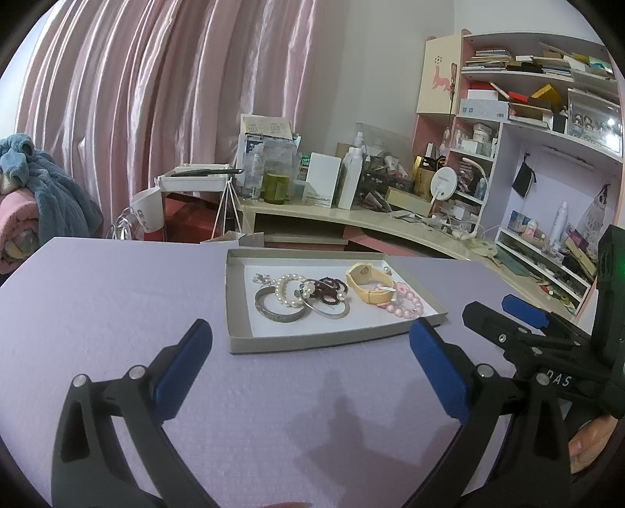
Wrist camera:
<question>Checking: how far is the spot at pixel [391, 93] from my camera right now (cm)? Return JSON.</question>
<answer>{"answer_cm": 103.8}</answer>
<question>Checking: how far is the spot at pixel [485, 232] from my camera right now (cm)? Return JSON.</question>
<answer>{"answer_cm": 86.1}</answer>
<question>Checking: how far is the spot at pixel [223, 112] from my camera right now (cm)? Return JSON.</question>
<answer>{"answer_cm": 85.5}</answer>
